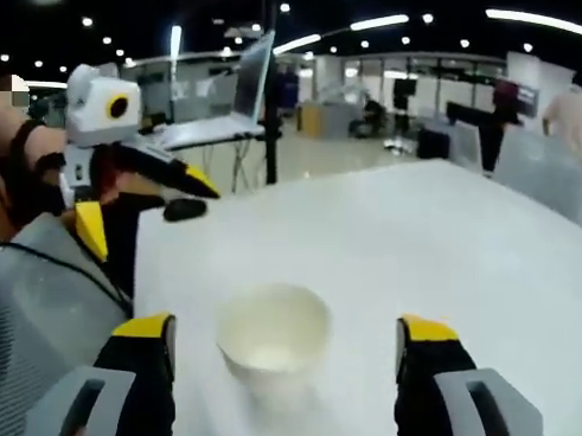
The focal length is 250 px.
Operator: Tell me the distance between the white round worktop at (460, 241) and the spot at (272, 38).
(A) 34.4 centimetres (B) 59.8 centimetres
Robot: (B)
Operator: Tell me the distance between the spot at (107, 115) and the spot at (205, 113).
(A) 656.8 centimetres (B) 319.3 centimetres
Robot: (A)
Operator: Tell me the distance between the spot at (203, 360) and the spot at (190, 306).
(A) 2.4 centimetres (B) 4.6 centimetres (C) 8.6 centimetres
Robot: (C)
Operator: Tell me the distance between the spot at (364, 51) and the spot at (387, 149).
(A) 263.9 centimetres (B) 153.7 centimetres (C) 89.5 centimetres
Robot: (A)
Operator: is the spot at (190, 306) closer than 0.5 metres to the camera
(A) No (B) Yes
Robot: (B)
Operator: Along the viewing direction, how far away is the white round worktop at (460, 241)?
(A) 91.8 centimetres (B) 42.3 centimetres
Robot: (B)
